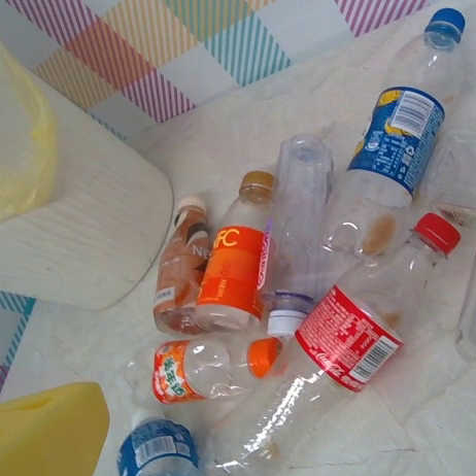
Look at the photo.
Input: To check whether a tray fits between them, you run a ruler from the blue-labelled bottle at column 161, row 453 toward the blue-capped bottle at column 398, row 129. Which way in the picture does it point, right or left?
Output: Right.
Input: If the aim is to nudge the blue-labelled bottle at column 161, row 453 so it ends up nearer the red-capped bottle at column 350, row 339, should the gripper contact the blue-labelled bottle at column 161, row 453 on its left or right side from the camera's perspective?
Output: Left.
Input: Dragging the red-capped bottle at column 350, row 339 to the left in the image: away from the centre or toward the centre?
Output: Toward the centre.
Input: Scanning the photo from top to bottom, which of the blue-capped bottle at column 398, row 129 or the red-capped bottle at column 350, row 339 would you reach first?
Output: The blue-capped bottle.
